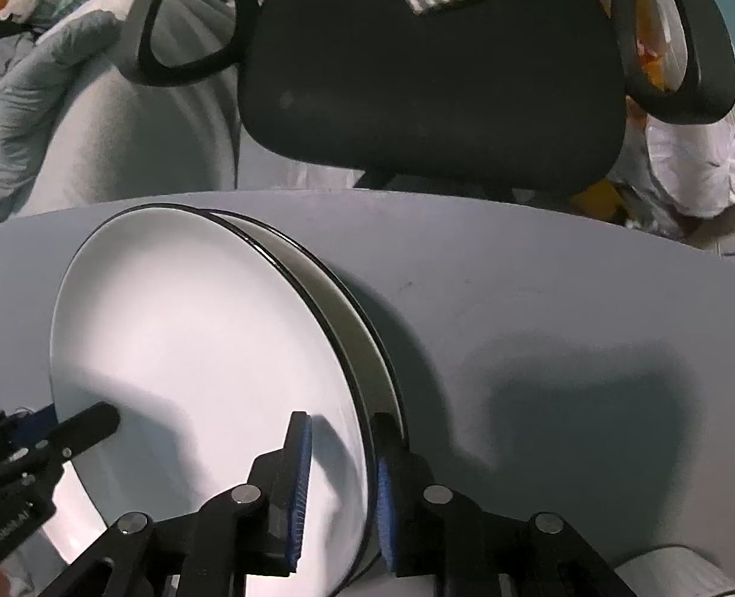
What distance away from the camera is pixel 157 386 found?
0.15 meters

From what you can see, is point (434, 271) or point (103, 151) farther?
point (103, 151)

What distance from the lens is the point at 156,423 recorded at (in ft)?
0.49

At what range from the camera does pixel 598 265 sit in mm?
115

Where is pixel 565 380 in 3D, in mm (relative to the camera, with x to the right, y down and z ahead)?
(74, 28, 120)

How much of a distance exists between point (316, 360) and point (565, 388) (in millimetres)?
91

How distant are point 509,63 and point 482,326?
34.1 cm

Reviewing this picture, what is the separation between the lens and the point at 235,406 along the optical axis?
13.7 centimetres

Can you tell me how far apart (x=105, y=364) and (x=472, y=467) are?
17.9 centimetres

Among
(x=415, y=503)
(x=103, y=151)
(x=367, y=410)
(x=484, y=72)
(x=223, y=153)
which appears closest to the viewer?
(x=415, y=503)

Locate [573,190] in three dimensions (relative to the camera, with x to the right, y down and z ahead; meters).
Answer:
(0.220, -0.118, 0.339)

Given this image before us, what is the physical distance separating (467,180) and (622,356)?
0.961 ft

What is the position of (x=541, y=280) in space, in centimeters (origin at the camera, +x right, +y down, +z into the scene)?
(6.2, -0.7, 12.1)

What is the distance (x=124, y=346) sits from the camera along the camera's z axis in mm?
149

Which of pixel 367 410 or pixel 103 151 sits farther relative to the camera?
pixel 103 151

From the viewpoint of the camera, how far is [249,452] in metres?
0.14

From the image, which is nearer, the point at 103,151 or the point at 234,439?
the point at 234,439

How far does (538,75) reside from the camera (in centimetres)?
30.7

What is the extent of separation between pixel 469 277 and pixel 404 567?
96 mm

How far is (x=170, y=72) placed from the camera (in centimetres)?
31.3

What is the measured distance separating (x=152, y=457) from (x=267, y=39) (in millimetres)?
479

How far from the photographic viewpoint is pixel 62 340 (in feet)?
0.45

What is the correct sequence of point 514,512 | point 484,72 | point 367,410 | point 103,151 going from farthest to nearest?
point 103,151, point 484,72, point 514,512, point 367,410
